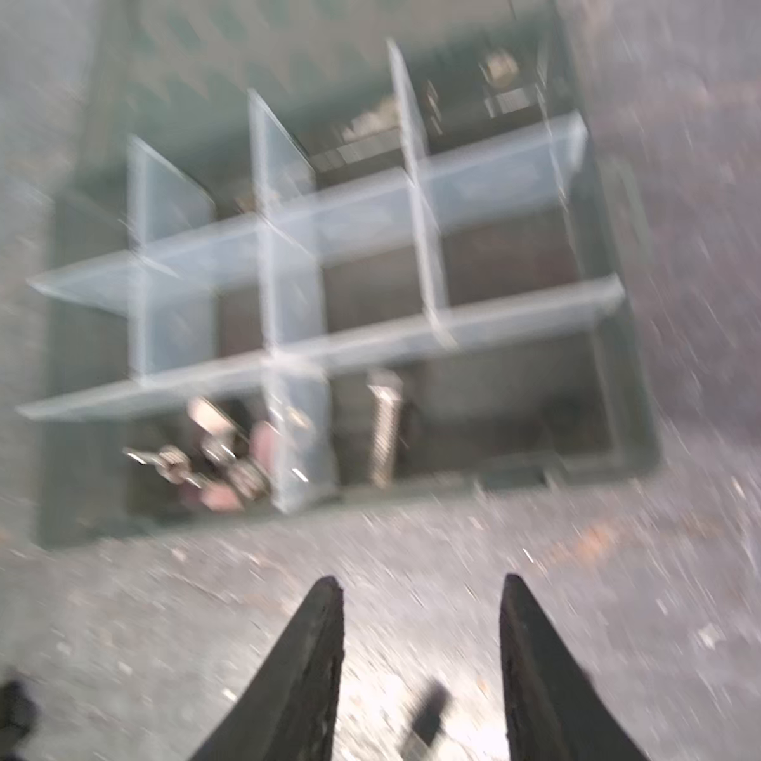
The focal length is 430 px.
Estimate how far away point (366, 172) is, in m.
0.25
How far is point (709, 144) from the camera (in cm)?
21.2
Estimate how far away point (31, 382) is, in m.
0.30
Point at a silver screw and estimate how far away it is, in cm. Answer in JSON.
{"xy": [382, 378], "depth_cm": 21.2}
